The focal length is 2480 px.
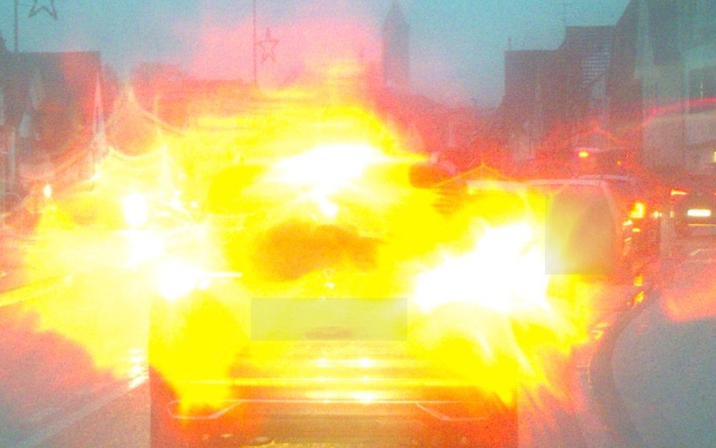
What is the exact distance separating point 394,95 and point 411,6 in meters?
0.45

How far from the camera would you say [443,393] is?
443 inches

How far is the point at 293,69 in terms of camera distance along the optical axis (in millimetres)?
11269

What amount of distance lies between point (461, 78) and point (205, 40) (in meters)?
1.19

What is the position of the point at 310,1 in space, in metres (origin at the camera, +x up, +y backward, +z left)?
(1.01, -11.27, 0.22)

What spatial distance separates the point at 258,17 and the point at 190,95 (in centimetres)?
50

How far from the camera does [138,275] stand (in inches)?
449

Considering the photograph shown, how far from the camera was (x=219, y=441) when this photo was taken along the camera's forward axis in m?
11.3

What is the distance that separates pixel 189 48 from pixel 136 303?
1.20 m

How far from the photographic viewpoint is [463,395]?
11.3 m

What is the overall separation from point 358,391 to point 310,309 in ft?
1.48

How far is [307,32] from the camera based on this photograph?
36.9ft

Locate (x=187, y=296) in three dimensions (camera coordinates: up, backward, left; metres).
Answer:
(-0.33, -11.48, 0.79)

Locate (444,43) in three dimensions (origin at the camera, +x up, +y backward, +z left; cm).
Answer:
(81, -1132, -40)

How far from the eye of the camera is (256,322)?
11.3m

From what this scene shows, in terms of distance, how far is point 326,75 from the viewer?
11371 millimetres

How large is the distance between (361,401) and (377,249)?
70 cm

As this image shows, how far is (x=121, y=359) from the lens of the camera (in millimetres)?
11342
